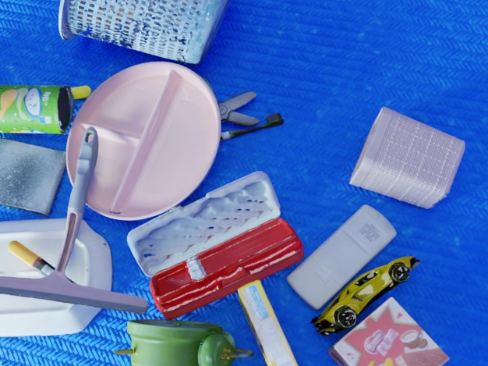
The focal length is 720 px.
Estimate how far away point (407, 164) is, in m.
0.868
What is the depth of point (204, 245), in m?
0.856
